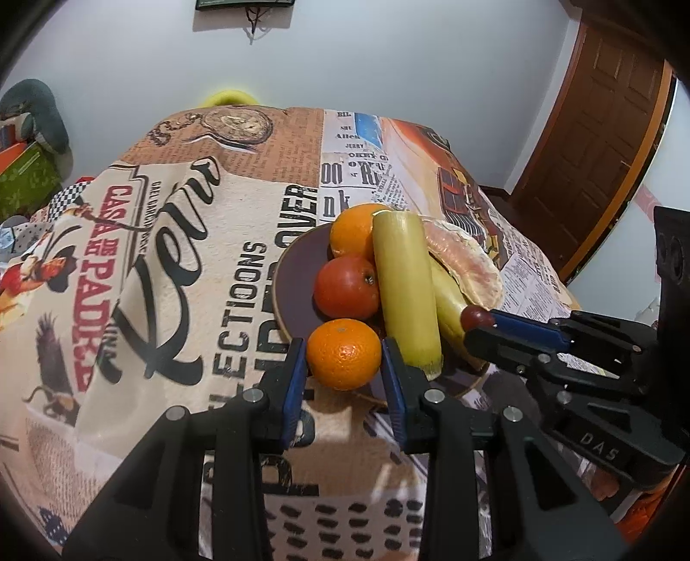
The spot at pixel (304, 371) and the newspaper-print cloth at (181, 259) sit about 17.4 centimetres from each other.
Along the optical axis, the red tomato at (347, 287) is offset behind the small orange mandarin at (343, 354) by 7.0 centimetres.
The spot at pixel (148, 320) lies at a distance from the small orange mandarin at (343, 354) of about 15.8 centimetres.
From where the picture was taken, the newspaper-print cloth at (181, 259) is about 20.6 centimetres away.
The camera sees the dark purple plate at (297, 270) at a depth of 21.1 centimetres.
